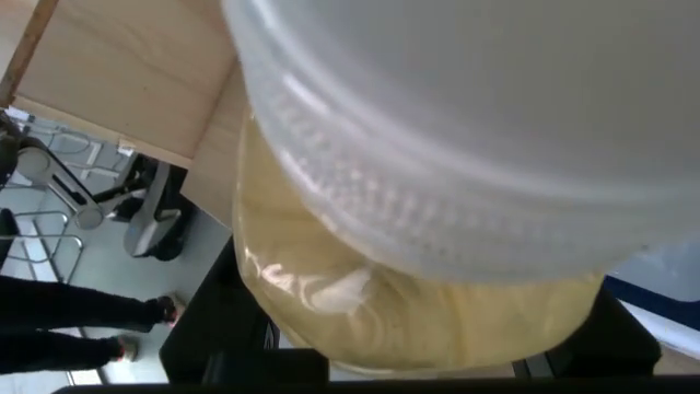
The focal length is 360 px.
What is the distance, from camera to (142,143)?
57.8cm

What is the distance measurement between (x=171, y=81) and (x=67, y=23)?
141 mm

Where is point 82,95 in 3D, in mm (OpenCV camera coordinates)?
(-379, -141, 502)

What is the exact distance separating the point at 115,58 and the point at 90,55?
30 millimetres

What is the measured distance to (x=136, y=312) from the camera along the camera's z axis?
159.6 centimetres

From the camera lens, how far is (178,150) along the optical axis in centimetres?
62.1

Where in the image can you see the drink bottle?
(416, 286)

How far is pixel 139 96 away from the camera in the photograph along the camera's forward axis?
0.549m

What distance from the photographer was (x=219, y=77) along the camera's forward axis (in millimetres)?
612

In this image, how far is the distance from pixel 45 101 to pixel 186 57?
0.652ft

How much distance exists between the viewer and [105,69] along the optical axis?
1.663 ft

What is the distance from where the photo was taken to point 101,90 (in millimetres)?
514

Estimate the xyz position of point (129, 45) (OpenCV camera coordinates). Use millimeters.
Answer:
(-319, -217, 514)

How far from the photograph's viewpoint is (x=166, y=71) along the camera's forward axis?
0.559 meters
